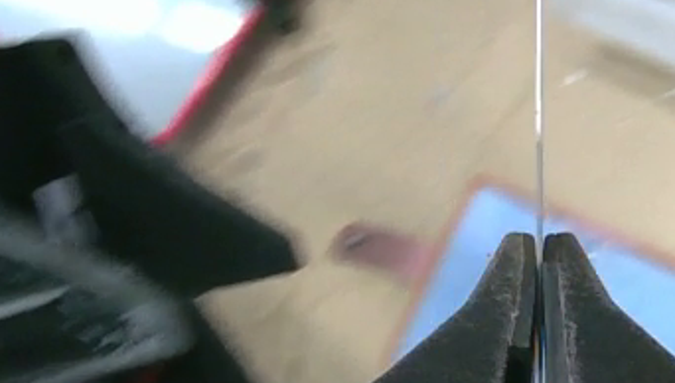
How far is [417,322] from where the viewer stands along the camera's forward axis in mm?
413

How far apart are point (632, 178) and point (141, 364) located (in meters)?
0.212

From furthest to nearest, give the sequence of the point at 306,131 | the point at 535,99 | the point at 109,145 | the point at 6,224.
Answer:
the point at 306,131 → the point at 535,99 → the point at 109,145 → the point at 6,224

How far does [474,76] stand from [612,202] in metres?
0.117

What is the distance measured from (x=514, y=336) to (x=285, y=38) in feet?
1.628

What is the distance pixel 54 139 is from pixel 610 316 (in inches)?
10.18

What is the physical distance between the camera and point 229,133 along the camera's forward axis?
58.3 centimetres

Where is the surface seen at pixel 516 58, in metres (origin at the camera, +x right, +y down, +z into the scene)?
(0.089, -0.067, 0.424)

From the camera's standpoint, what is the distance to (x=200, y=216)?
30.6cm

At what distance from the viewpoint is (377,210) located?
46.1cm

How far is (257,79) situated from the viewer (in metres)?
0.580

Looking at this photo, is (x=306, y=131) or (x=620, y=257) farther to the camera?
(x=306, y=131)

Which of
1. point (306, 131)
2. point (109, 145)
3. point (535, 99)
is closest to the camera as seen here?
point (109, 145)

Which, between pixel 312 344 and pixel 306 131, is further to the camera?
pixel 306 131

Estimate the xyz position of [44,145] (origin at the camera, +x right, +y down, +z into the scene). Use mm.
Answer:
(-96, -16, 322)

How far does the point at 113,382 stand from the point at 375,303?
0.198 metres

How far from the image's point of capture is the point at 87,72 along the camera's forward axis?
0.328m

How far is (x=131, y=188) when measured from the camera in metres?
0.314

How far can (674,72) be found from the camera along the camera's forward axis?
0.353 m

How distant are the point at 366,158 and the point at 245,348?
0.408 ft

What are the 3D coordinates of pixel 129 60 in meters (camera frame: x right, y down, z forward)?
(-0.128, -0.084, 0.589)

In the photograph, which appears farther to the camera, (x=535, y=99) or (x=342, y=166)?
(x=342, y=166)

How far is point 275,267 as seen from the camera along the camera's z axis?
11.80 inches
